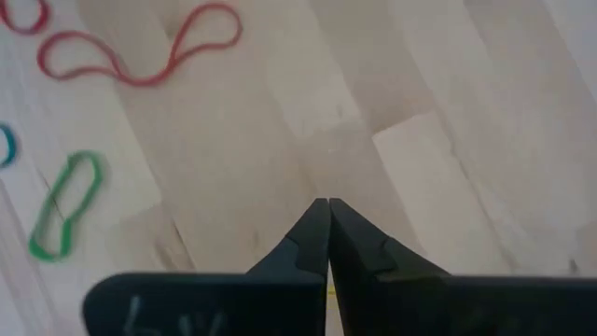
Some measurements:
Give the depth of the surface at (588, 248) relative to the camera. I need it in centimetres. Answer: 19.4 cm
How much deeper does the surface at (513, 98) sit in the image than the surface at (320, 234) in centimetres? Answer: 12.1 cm
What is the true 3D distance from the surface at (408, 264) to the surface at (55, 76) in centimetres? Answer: 24.4 cm
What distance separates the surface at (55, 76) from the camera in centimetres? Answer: 20.1 cm
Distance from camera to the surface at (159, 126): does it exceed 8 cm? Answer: Yes
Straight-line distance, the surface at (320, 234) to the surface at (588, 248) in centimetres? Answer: 21.9 cm
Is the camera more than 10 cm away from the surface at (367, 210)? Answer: Yes
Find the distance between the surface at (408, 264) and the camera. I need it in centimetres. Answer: 6.2 cm
